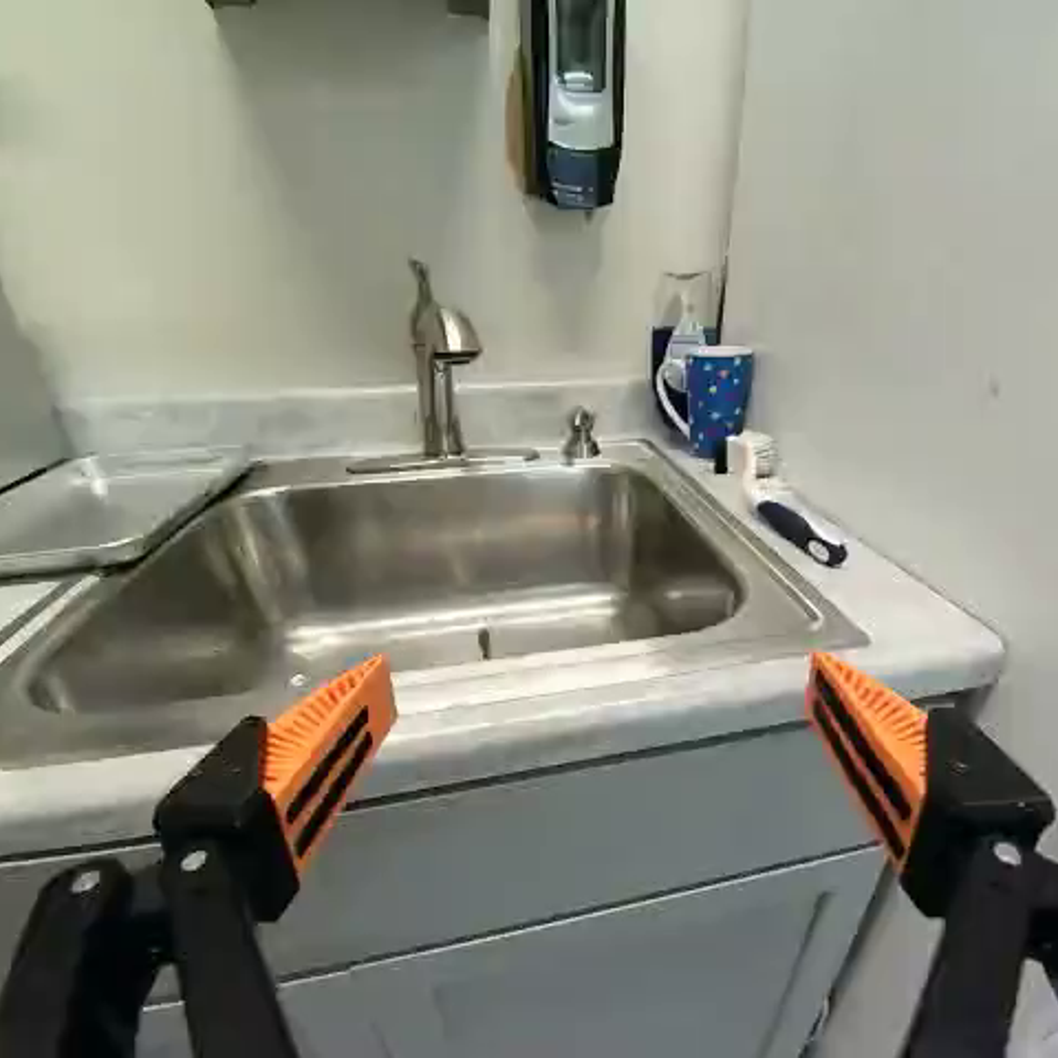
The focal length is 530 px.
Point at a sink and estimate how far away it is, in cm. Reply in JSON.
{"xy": [494, 549], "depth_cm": 74.3}
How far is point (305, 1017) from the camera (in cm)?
36.2
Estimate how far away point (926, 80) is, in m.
0.391
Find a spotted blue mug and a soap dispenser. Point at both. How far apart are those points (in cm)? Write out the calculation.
Spotted blue mug: at (715, 395), depth ≈ 69.6 cm
Soap dispenser: at (580, 102), depth ≈ 59.9 cm
Gap in the image plane ≈ 35.7 cm
Depth gap = 69.6 - 59.9 = 9.7 cm
Total distance = √(gap in the image plane² + depth gap²) = √(35.7² + 9.7²) = 37.0 cm
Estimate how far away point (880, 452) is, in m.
0.485
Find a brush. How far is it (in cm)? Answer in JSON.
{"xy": [796, 525], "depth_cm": 49.9}
